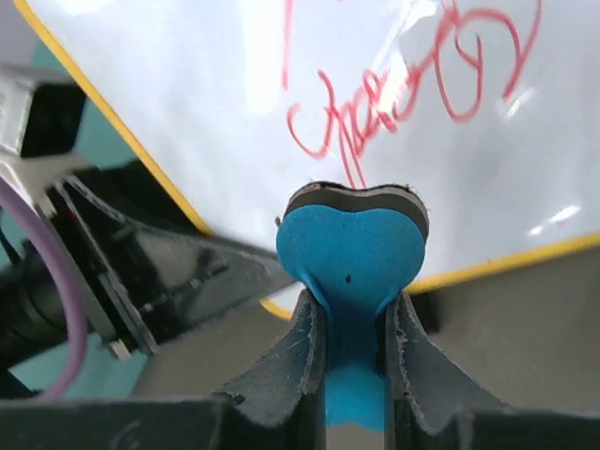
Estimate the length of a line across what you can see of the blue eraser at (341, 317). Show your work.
Real size ≈ 6.0 cm
Endpoints: (328, 423), (357, 191)
Apparent size = √((357 - 328)² + (423 - 191)²) = 234 px
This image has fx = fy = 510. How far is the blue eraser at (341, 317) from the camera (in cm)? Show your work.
Distance = focal length · real size / apparent size = 510 · 6.0 / 234 = 13.1 cm
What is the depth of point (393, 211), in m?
0.12
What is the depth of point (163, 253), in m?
0.24
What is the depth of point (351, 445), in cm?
28.8
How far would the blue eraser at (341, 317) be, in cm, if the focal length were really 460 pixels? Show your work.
Distance = focal length · real size / apparent size = 460 · 6.0 / 234 = 11.8 cm
